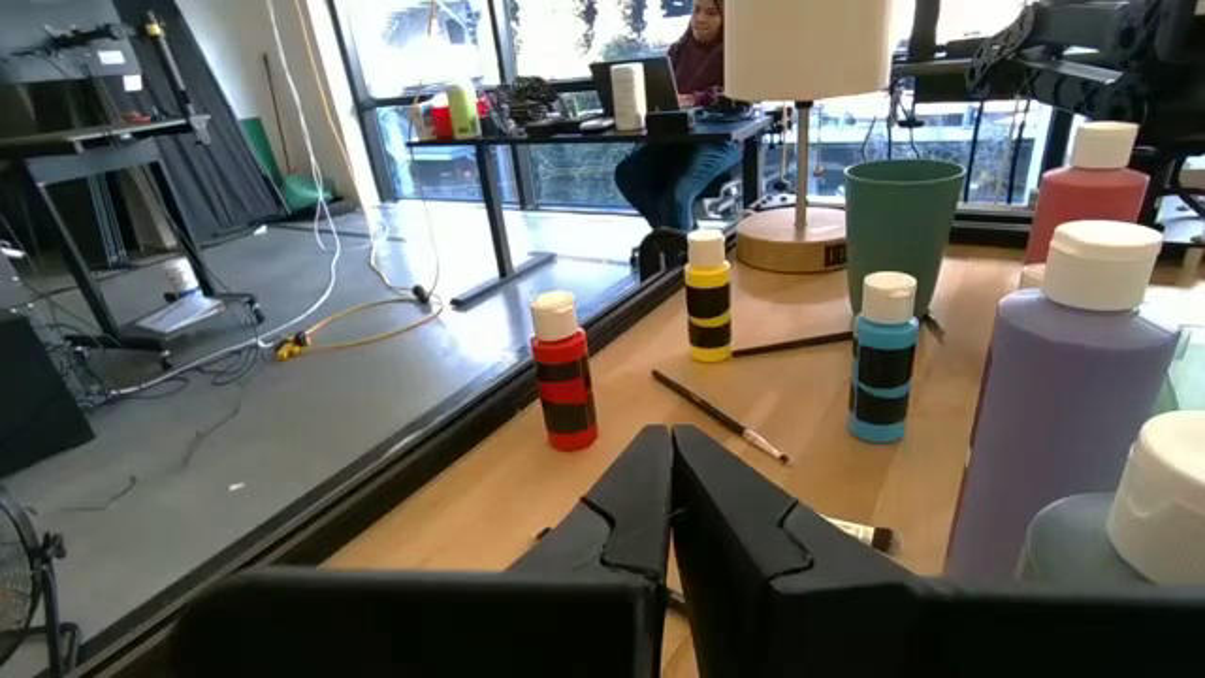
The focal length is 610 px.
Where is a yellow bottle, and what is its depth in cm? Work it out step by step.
Pixel: (708, 292)
Edges: (706, 230), (710, 362)
Span in pixels = √((710 - 706)² + (362 - 230)²) = 132 px
True span ≈ 10.2 cm
Distance from the camera = focal length × true span / span in pixels = 610 × 10.2 / 132 = 47.1 cm
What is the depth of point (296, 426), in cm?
211.3
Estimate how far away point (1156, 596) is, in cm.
3.5
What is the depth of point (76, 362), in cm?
253.2
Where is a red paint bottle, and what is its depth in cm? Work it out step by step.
Pixel: (558, 341)
Edges: (537, 374), (587, 368)
Span in pixels = √((587 - 537)² + (374 - 368)²) = 50 px
True span ≈ 3.1 cm
Distance from the camera = focal length × true span / span in pixels = 610 × 3.1 / 50 = 37.8 cm
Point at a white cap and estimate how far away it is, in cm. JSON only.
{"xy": [1102, 257], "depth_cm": 18.2}
